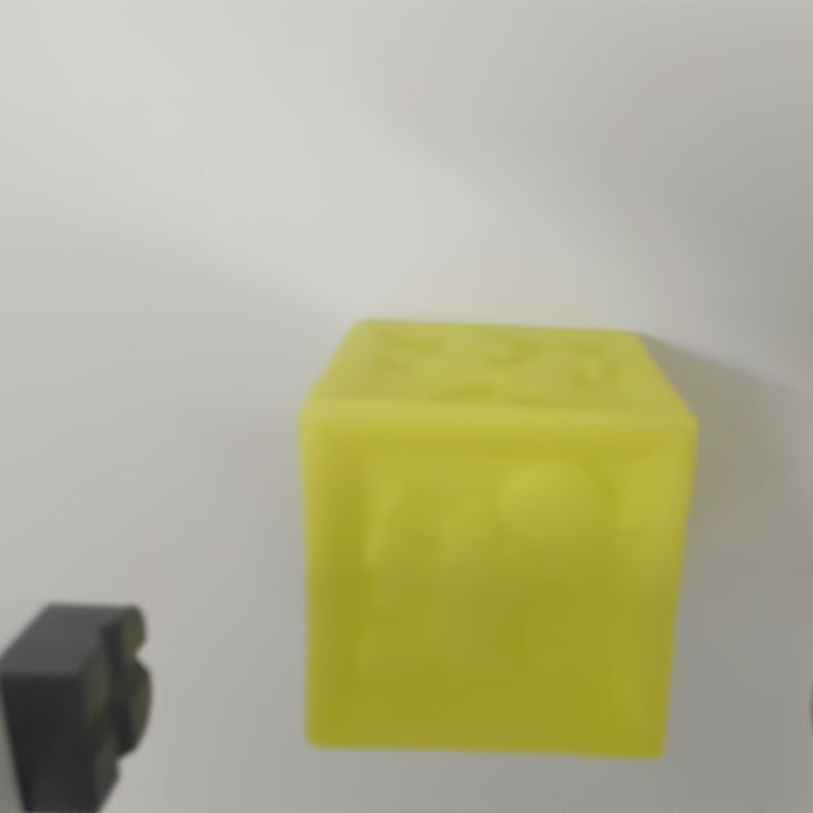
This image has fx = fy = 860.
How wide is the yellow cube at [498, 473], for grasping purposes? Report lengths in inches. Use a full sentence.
The width of the yellow cube at [498, 473] is 2.1 in.
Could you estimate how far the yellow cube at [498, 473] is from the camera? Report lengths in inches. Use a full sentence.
The range from the camera to the yellow cube at [498, 473] is 4.7 in.
